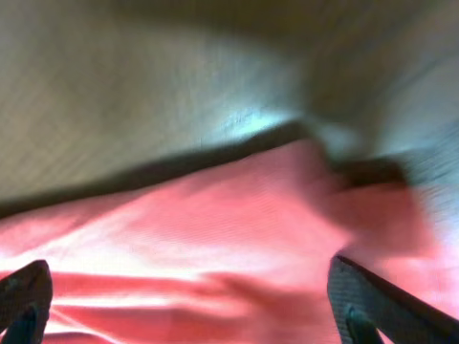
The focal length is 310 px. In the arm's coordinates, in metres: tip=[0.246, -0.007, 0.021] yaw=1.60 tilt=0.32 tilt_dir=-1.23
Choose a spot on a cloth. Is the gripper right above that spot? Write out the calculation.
Cloth: pixel (188, 258)
Going straight down, the gripper lands at: (212, 221)
Offset right in the image ≈ -0.010 m
Offset up in the image ≈ -0.024 m
Image right, in the arm's axes = (cos(yaw), sin(yaw)) = (cos(1.60), sin(1.60)) = (-0.029, 1.000)
Image up, in the arm's axes = (-sin(yaw), cos(yaw)) = (-1.000, -0.029)
Move = offset right × image right + offset up × image up = -0.010 × (-0.029, 1.000) + (-0.024) × (-1.000, -0.029) = (0.024, -0.009) m
New position = tip + move = (0.246, -0.007) + (0.024, -0.009) = (0.270, -0.016) m
Distance to move = √(0.024² + (-0.009)²) = 0.026 m
Lined up (within 0.02 m)? 0.026 ≥ 0.02, so no
